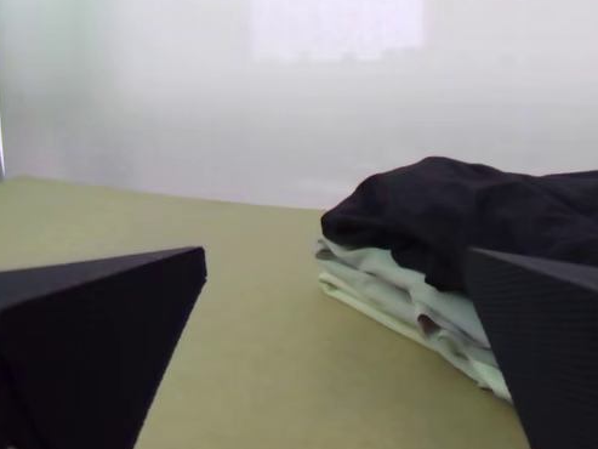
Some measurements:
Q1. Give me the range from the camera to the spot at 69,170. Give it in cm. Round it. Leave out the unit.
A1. 96

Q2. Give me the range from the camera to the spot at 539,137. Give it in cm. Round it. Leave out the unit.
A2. 57

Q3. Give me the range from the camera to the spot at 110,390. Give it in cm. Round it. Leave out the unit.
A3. 7

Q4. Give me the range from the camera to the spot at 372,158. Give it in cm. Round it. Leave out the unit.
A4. 67

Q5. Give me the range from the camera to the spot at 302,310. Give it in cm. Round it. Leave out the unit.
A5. 36

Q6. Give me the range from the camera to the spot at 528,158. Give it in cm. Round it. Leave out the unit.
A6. 58

